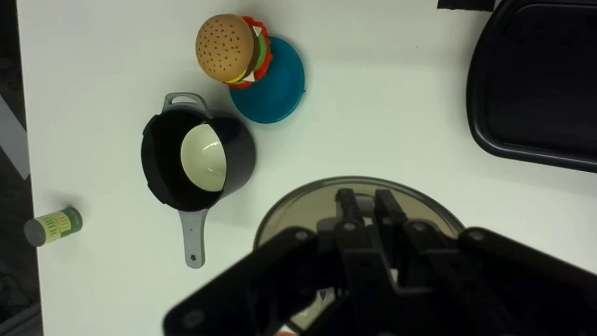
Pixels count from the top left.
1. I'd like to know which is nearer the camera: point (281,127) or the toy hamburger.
The toy hamburger.
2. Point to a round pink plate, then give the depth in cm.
Not found.
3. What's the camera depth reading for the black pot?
Around 39.5 cm.
